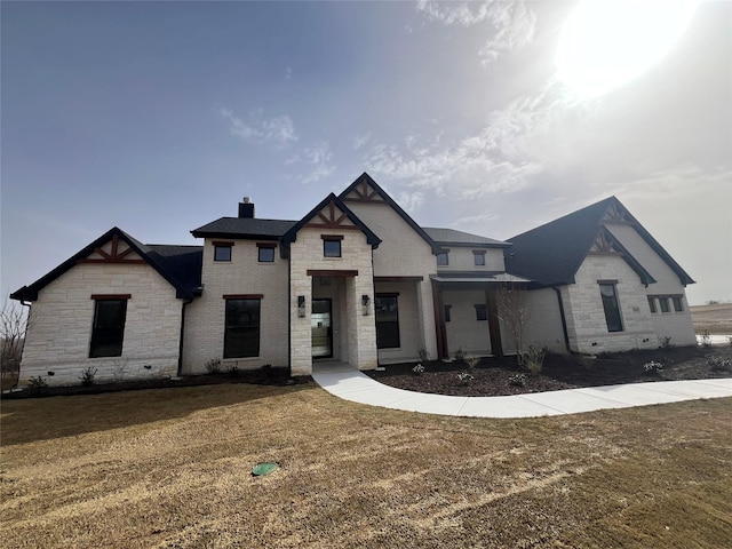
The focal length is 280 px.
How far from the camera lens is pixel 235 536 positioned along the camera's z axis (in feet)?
9.66

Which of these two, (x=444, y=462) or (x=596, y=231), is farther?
(x=596, y=231)

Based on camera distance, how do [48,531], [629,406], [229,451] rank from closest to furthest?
[48,531]
[229,451]
[629,406]

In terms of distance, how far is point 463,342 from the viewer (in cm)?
1605

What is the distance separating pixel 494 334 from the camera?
14797mm

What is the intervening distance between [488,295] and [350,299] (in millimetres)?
7613

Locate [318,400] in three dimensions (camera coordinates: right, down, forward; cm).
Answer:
(-137, 364, 815)

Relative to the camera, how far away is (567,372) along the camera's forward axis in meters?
10.9

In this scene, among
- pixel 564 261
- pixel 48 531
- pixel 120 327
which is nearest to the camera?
pixel 48 531

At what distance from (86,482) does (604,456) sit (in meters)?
7.95

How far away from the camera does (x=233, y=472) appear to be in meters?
4.29

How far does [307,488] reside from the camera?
3.79 metres

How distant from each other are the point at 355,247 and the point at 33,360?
13.0 meters

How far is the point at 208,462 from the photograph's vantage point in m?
4.68

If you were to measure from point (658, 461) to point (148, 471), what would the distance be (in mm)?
7843

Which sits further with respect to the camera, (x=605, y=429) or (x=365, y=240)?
(x=365, y=240)

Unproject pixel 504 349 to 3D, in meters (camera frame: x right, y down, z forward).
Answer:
(8.06, 4.35, 16.44)

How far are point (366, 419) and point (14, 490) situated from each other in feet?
18.5

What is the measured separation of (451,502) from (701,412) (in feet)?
24.2

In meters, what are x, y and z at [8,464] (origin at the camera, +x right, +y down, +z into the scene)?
(-6.21, 3.31, 4.92)

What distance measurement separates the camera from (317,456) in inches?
185

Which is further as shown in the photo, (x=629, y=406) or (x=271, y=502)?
(x=629, y=406)

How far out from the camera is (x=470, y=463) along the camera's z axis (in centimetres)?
433
